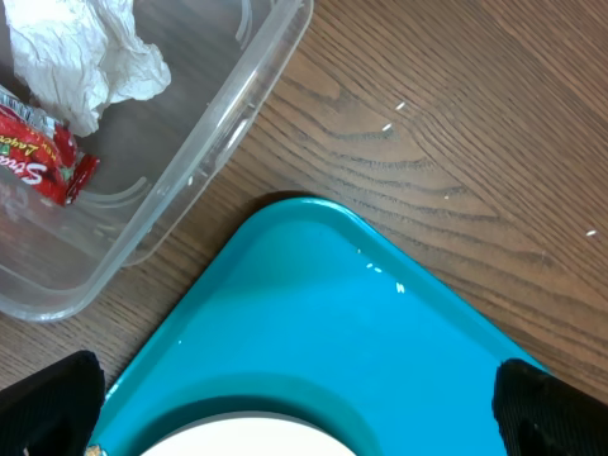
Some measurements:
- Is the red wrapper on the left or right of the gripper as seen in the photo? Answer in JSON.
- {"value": "left"}
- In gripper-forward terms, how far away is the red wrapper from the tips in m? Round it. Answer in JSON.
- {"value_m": 0.12}
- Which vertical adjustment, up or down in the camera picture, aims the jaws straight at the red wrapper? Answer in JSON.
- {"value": "up"}
